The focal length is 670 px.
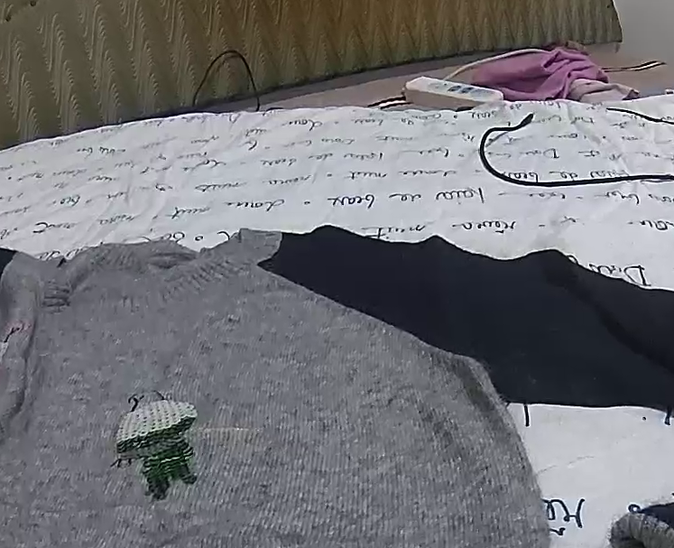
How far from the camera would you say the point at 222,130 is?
777 mm

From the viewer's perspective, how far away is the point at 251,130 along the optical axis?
2.506ft

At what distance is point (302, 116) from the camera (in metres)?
0.795

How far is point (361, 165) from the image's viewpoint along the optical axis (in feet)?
1.984

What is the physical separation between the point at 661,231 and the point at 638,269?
65mm

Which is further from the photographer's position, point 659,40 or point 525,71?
point 659,40

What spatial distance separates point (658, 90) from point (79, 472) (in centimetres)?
133.3

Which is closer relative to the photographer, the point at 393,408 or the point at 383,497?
the point at 383,497

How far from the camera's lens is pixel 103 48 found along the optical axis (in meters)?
1.100

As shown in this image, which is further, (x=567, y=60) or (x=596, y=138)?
(x=567, y=60)

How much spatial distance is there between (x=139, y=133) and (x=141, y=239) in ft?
1.243

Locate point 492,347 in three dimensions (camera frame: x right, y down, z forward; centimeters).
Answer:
(7.0, 3.1, 29.6)

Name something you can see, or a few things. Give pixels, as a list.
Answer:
- power strip [452,92]
- black cable [593,180]

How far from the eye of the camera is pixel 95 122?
1.127m

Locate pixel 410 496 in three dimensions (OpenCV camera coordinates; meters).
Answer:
(0.025, 0.073, 0.216)

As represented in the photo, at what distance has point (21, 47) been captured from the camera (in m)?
1.011

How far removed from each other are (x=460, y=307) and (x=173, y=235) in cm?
23.6

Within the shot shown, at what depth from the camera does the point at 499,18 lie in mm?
1689
